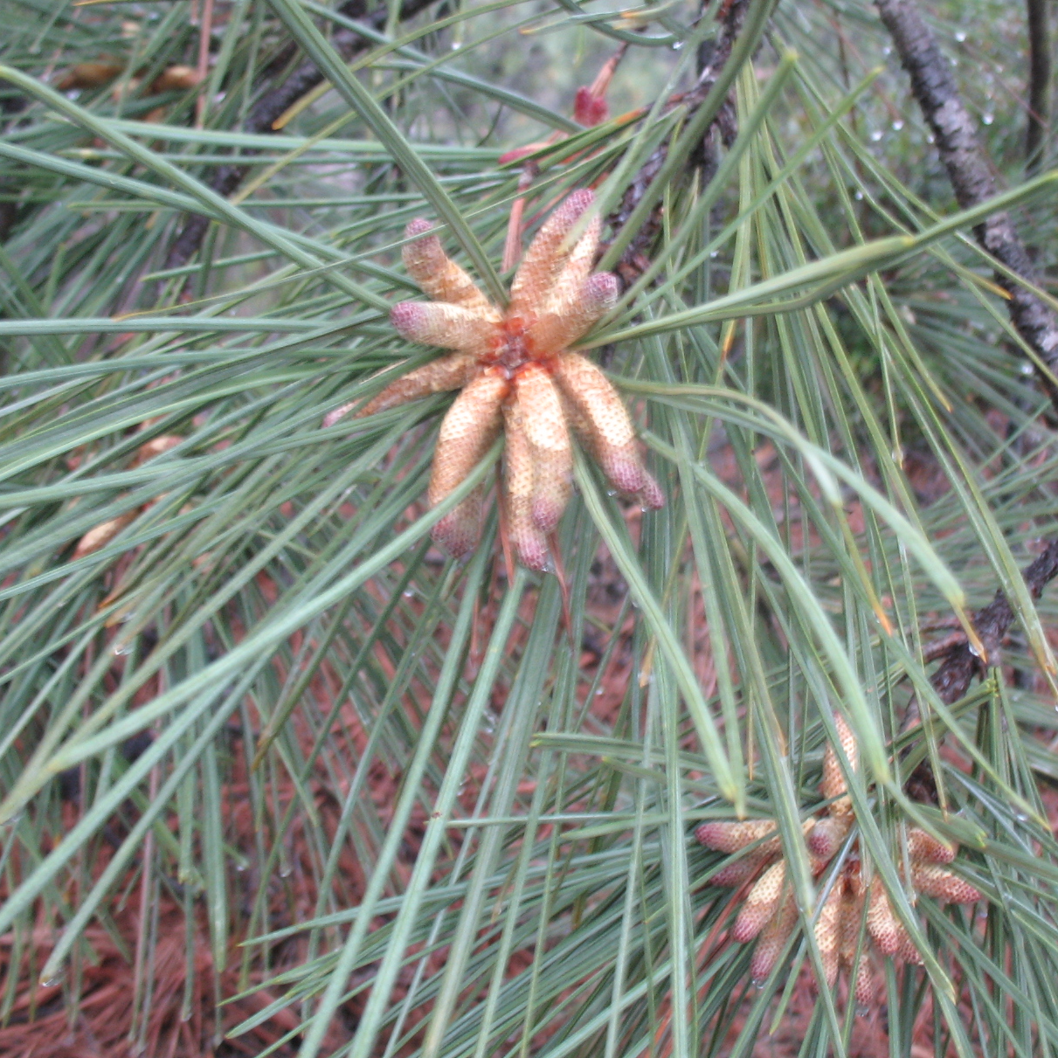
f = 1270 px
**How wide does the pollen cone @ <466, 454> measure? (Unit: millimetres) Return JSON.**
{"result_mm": 7}

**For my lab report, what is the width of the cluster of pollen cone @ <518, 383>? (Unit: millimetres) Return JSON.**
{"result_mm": 55}

